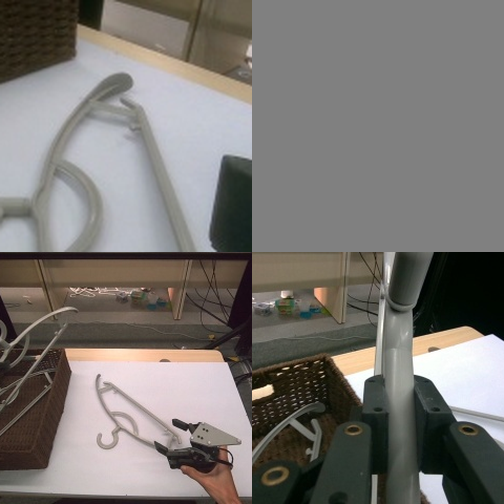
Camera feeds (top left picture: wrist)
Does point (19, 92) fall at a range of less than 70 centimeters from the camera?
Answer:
Yes.
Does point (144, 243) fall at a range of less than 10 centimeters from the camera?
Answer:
No.
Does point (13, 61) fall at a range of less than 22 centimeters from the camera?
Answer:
No.
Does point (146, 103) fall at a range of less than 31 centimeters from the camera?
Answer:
No.
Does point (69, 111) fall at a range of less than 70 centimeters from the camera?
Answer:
Yes.
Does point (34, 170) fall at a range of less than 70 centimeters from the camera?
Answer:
Yes.
